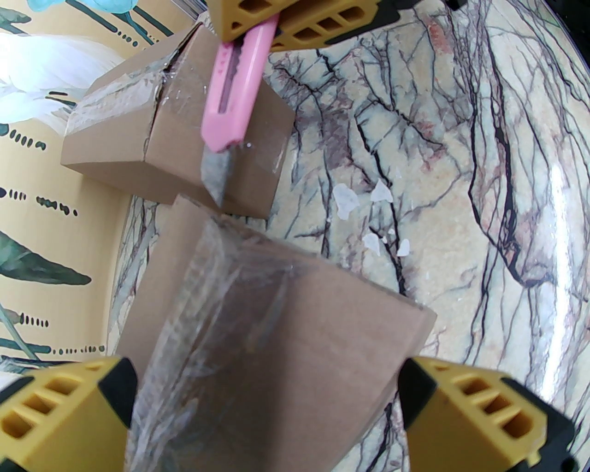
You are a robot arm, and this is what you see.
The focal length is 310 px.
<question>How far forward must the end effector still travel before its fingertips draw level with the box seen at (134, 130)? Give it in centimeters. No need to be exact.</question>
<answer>The box seen at (134, 130) lies ahead of the gripper tips, along the gripper axis, by 16 cm.</answer>
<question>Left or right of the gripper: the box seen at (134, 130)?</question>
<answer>The side of the gripper that the box seen at (134, 130) is on is the left.</answer>
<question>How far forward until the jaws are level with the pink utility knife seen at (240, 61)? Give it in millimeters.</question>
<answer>Only counting the approach direction, the pink utility knife seen at (240, 61) is forward of the fingertip plane by 69 mm.</answer>
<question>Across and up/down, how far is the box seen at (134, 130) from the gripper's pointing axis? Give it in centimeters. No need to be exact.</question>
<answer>In the tool frame, pointing the fingers straight at the box seen at (134, 130) calls for a shift of 9 cm left and 5 cm up.</answer>
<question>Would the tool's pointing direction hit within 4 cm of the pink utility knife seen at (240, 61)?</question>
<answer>No.</answer>
